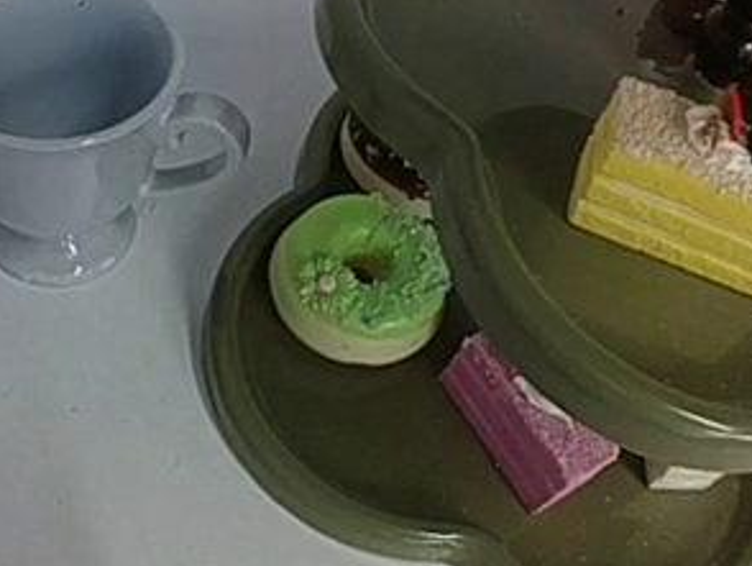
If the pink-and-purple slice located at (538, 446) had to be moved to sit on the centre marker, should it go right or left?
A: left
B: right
A

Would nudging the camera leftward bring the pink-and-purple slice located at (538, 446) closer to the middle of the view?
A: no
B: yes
A

